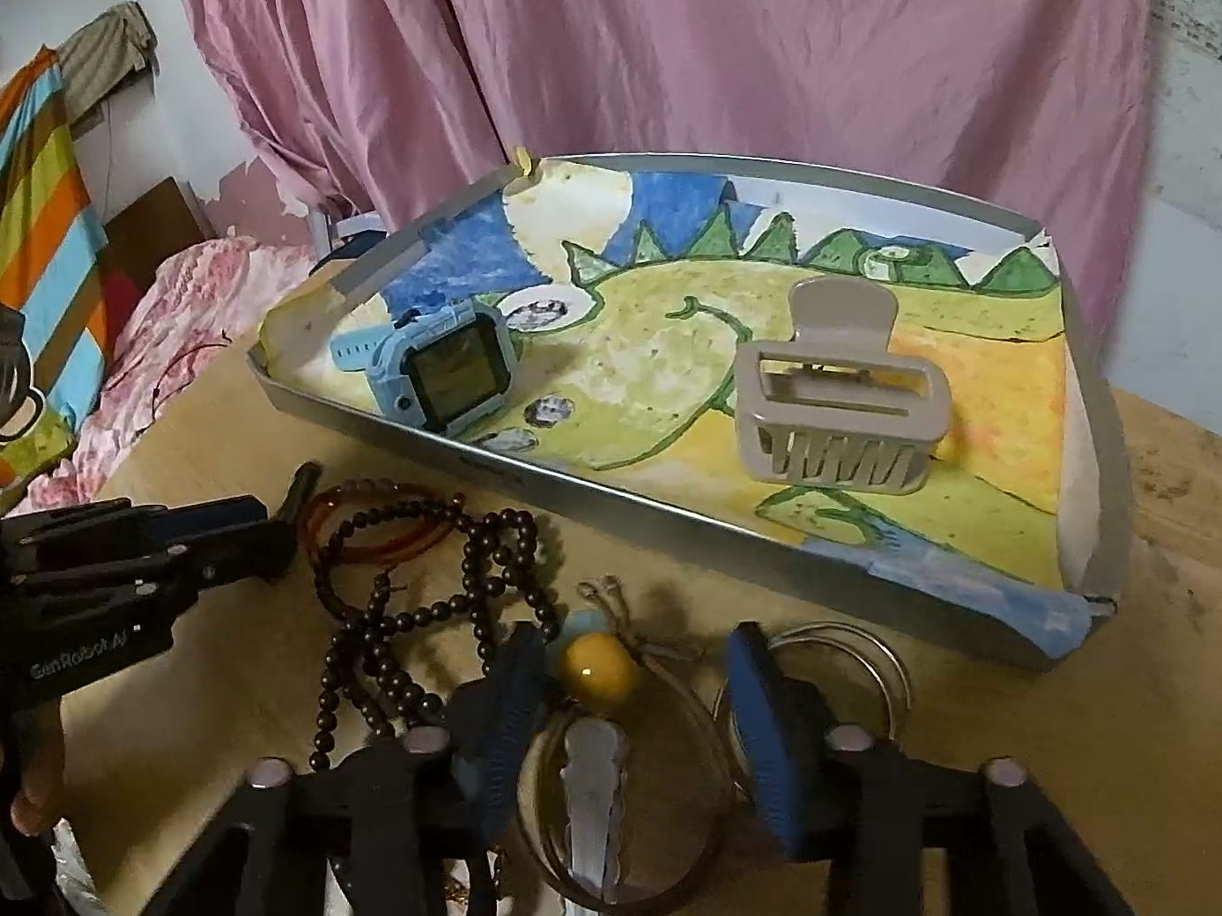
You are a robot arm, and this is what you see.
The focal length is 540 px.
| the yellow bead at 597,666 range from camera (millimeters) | 112 |
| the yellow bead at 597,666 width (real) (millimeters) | 17 |
